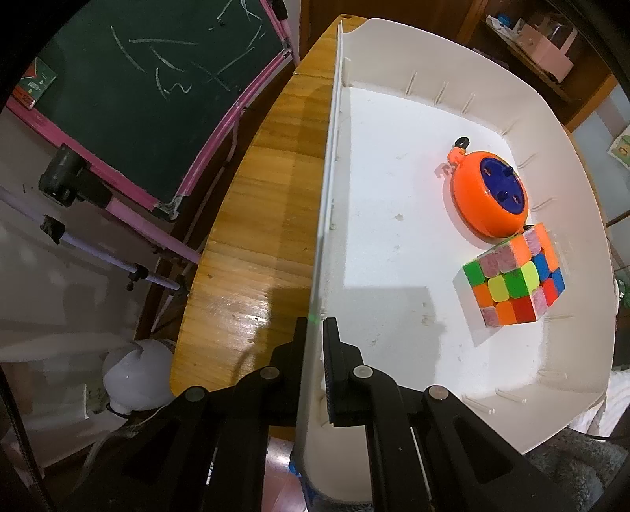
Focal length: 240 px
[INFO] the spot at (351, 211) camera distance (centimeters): 16.7
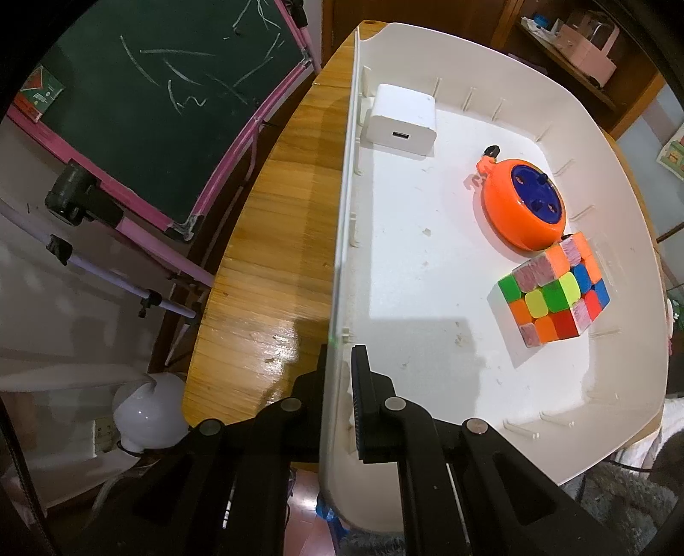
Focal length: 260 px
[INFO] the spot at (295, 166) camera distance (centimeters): 18.7
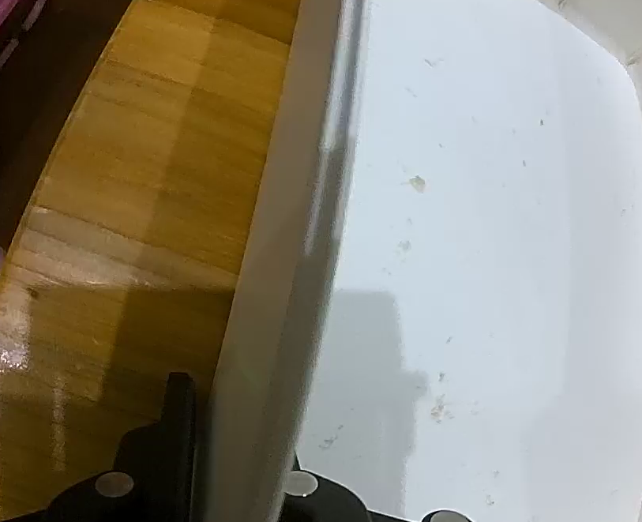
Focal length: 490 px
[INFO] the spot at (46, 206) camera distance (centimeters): 12.2
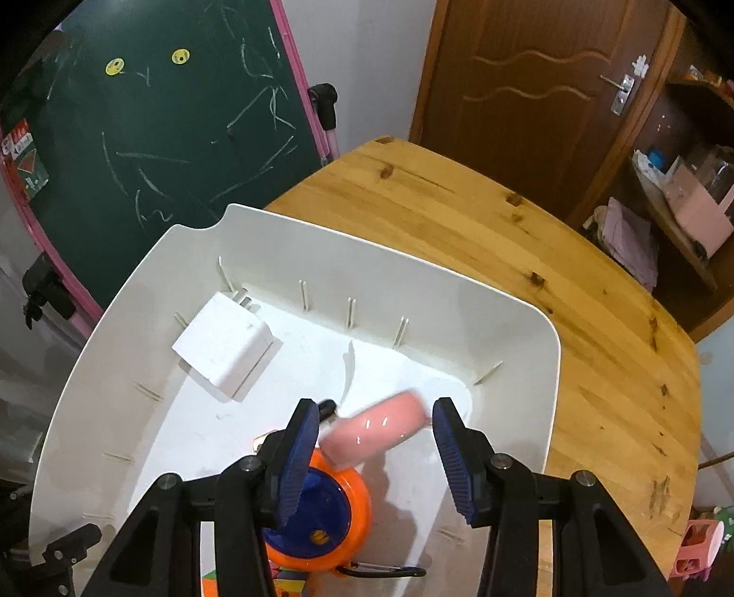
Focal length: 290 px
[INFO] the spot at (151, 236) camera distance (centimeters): 34.0
